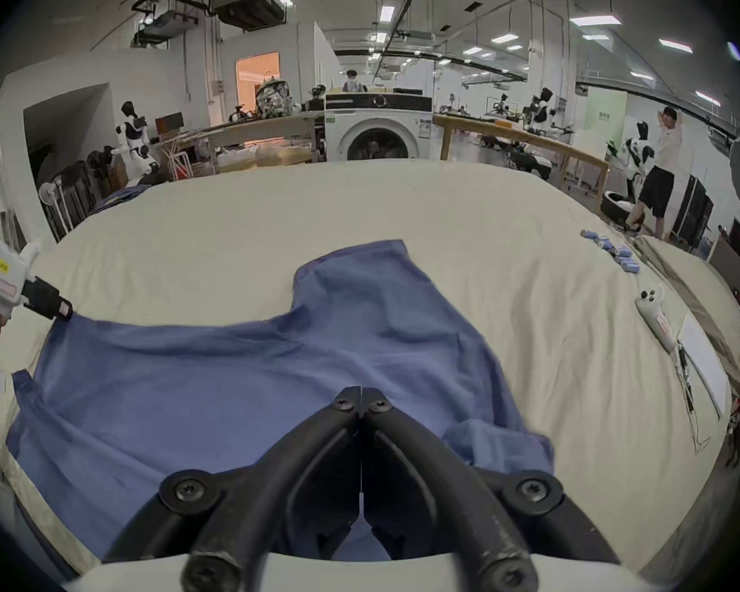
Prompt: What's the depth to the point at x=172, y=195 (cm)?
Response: Maybe 60.9 cm.

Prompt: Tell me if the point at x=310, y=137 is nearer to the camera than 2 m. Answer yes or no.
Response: yes

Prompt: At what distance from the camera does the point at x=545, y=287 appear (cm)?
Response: The point at x=545, y=287 sits about 30.2 cm away.

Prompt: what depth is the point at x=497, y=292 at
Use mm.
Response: Roughly 296 mm.

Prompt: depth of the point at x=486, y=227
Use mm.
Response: Somewhere near 427 mm.

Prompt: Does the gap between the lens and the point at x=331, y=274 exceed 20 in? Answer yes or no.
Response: no

